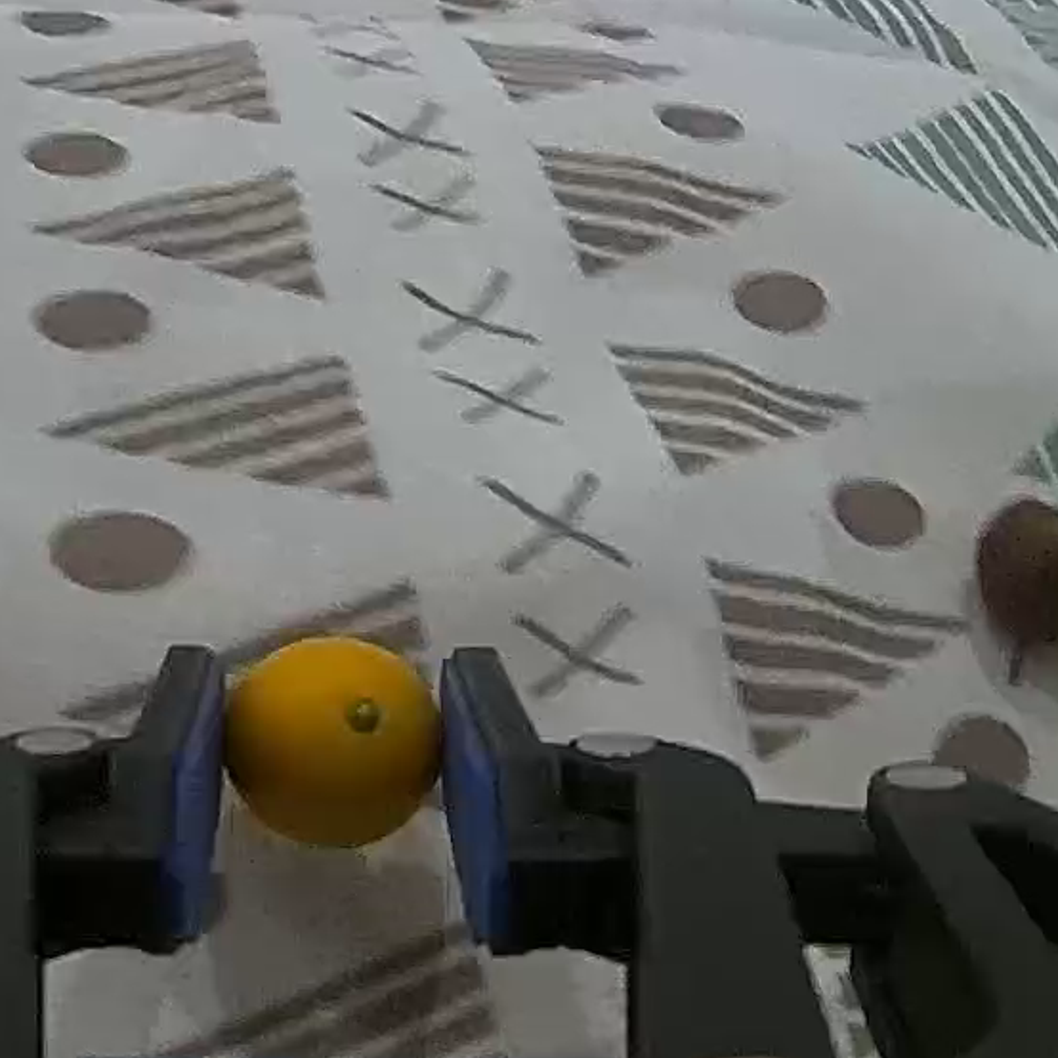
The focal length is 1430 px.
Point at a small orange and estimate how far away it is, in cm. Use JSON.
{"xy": [329, 720], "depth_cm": 13.5}
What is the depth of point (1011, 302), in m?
0.271
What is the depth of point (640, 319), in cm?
24.8
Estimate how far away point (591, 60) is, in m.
0.307
